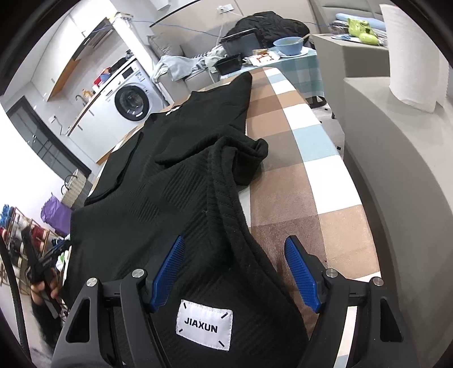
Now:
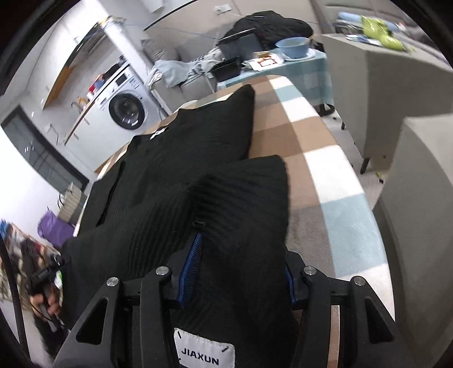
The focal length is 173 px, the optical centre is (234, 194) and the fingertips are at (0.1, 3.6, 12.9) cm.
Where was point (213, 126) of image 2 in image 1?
[218, 104]
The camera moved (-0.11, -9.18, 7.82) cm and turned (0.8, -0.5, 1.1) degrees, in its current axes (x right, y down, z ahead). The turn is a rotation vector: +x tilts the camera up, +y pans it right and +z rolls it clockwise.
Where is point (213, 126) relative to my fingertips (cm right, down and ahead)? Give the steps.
Match in image 1: (218, 104)
Lens distortion: too large to triangulate
Estimated depth ~ 25.3 cm
Right of the camera ~ -3.3 cm
Down from the camera ~ -10.5 cm
From the fingertips = (right, down, depth) - fingertips = (-3.3, -10.5, 25.3) - (0.1, 3.6, 12.9) = (-3.4, -14.1, 12.4) cm
Is that point where the fingertips would close? no
